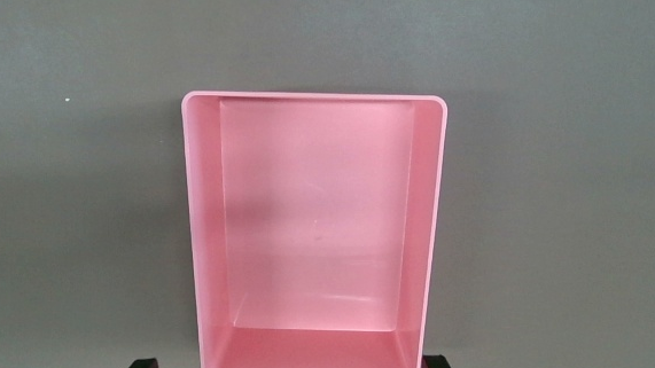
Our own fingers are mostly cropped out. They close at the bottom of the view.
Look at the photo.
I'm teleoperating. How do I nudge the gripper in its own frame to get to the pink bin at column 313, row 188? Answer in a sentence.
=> The gripper-frame move from the fingertips to the pink bin at column 313, row 188 is 0.7 cm to the right, 3.4 cm up and 36.4 cm forward.
